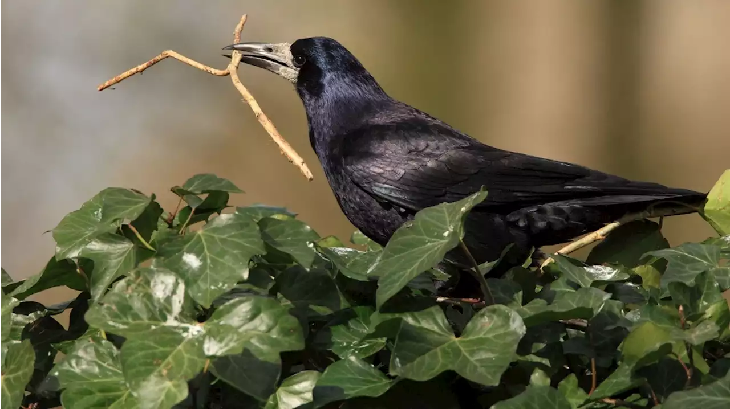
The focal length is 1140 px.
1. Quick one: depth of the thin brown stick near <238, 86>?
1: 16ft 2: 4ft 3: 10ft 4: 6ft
2
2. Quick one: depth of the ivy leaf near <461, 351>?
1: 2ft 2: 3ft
2
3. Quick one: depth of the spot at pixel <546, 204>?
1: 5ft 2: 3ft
1
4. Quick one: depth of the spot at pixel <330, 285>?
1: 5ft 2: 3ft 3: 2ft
2
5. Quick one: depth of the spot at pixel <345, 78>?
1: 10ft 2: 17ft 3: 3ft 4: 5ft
4
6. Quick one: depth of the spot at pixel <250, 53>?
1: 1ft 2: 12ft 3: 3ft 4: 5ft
4
